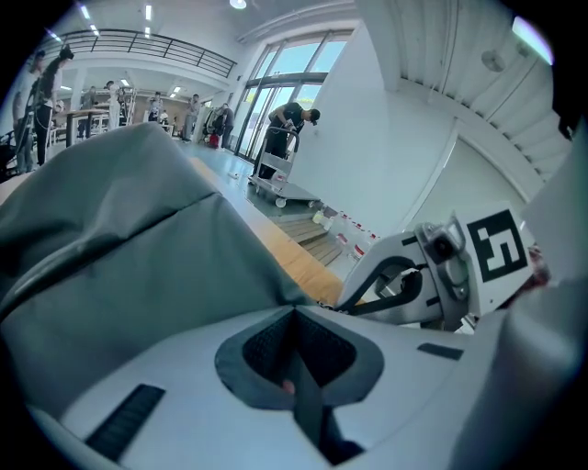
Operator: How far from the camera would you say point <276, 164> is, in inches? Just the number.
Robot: 58.5
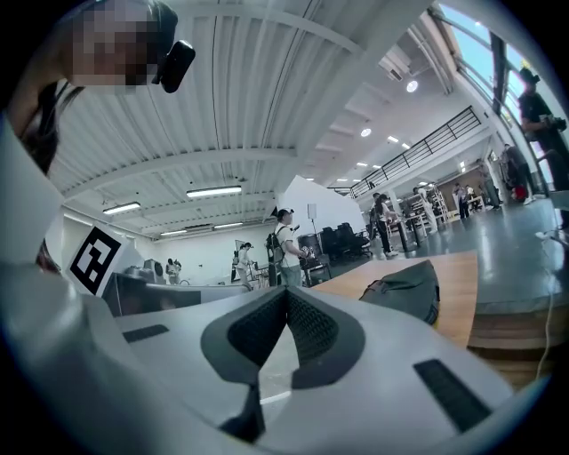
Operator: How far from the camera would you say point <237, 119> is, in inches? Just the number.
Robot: 60.6
